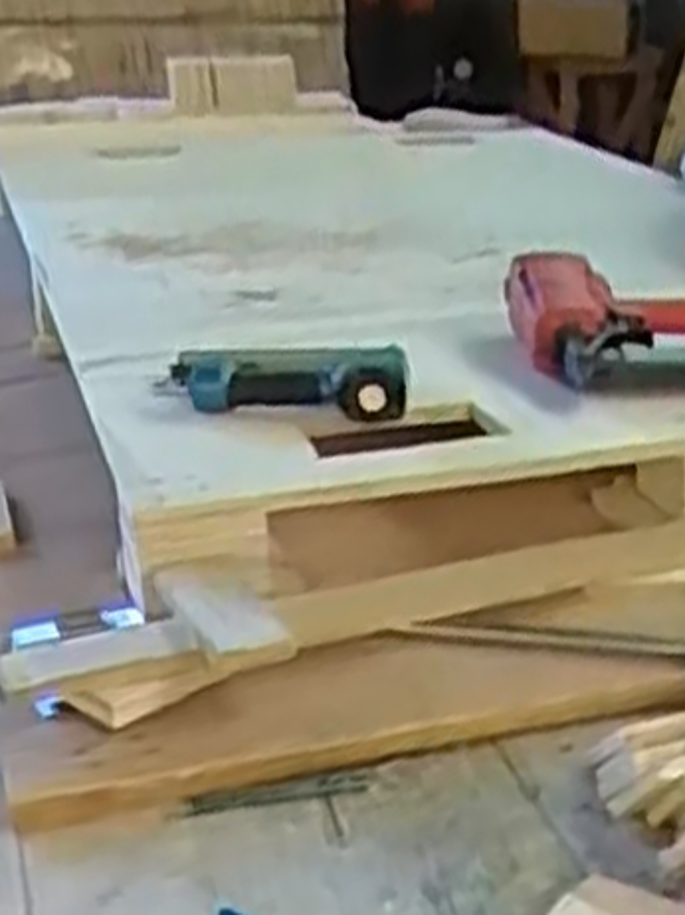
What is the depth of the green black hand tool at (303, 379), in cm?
123.0
